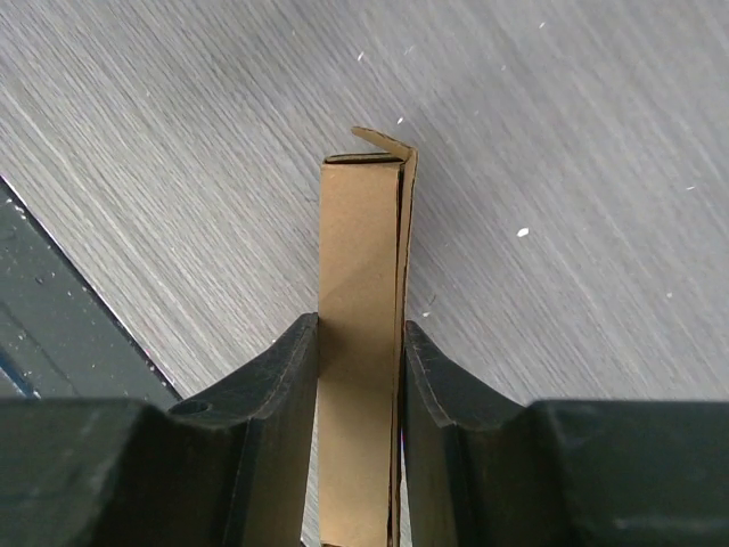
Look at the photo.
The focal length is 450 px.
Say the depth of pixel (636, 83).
I'd say 8.2 inches.
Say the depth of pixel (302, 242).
I'd say 8.6 inches.
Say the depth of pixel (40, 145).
I'd say 8.4 inches.
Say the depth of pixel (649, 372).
I'd say 9.0 inches.
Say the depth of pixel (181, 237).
I'd say 8.6 inches.
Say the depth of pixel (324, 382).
I'd say 5.4 inches.
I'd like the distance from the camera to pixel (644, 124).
8.3 inches, roughly.
